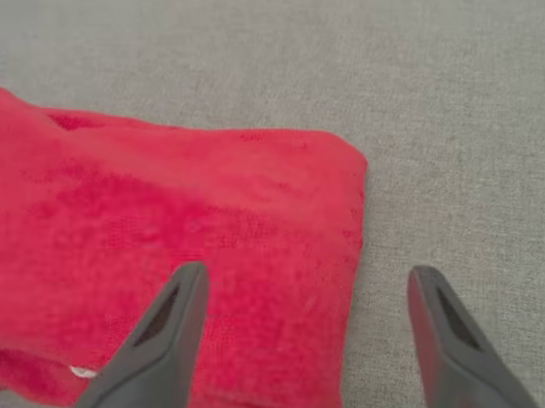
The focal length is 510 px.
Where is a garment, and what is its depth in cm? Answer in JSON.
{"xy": [86, 243], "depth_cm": 19.9}
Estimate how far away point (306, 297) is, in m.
0.188
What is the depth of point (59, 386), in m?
0.204
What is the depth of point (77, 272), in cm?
19.4
